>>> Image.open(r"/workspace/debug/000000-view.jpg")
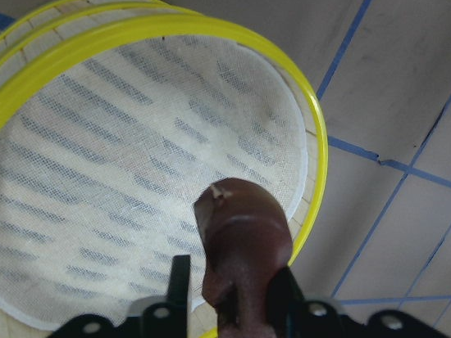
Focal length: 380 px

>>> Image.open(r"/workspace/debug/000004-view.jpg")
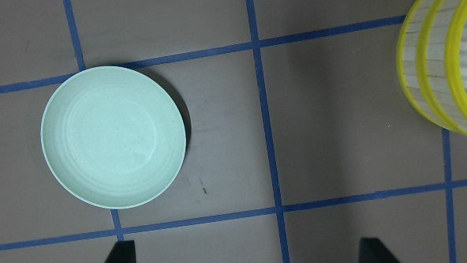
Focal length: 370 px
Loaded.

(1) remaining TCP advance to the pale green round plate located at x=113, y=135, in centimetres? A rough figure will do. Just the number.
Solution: 36
